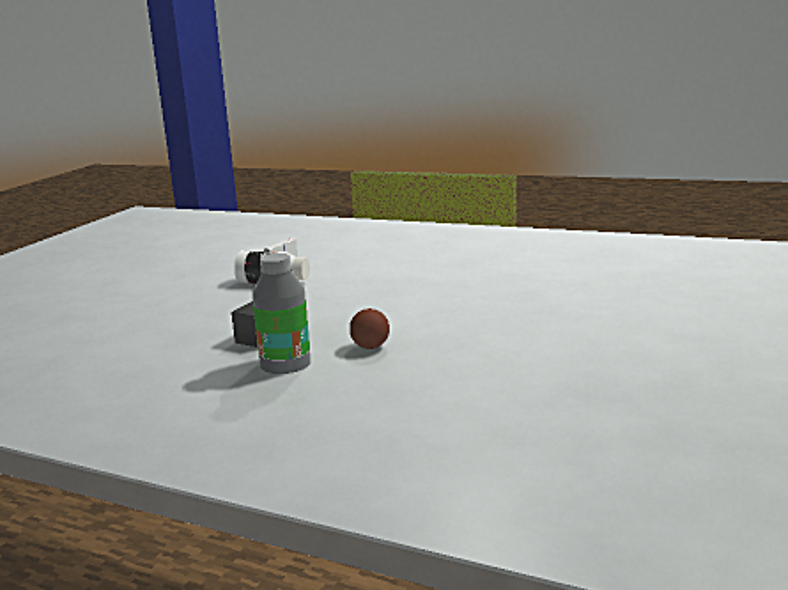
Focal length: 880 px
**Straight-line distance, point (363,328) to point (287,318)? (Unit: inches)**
~3 inches

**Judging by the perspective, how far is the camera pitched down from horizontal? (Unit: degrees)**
~19 deg

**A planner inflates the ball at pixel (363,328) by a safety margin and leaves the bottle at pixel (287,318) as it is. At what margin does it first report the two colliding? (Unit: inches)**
~2 inches

